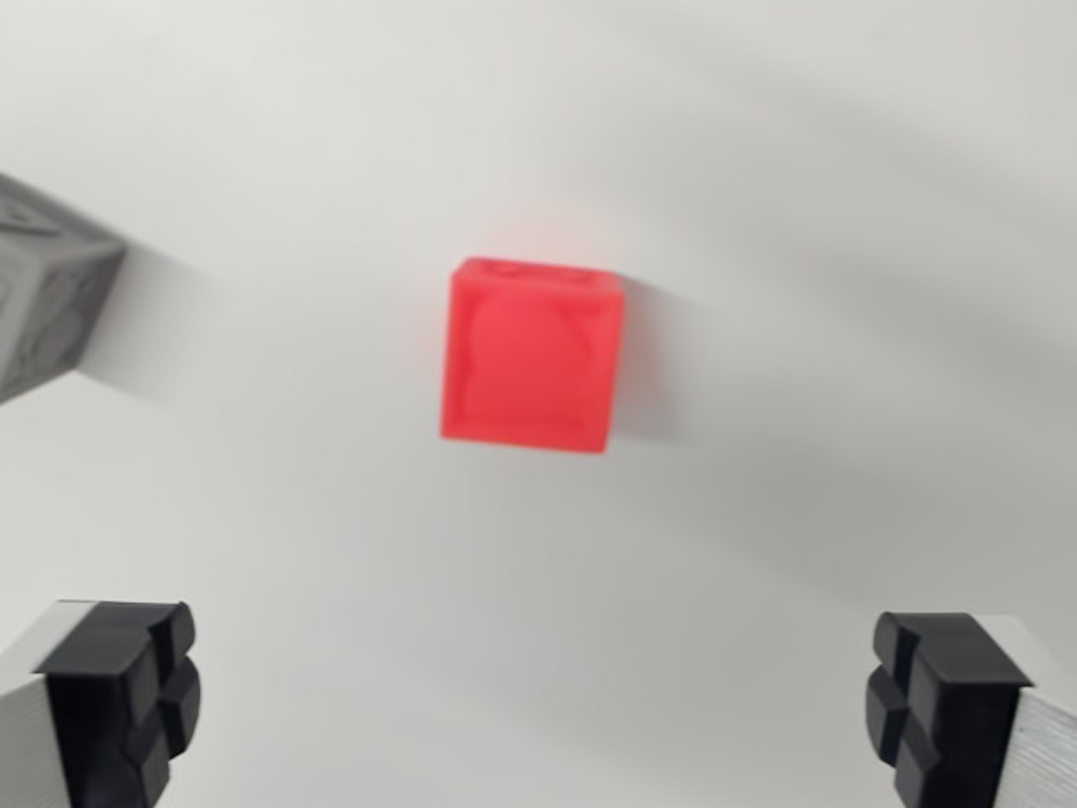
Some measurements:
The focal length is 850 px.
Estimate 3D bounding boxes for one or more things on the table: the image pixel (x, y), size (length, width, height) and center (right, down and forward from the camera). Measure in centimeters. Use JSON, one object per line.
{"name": "red cube", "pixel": [532, 349], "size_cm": [5.4, 5.3, 5.3], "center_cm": [-0.1, -2.0, 29.0]}

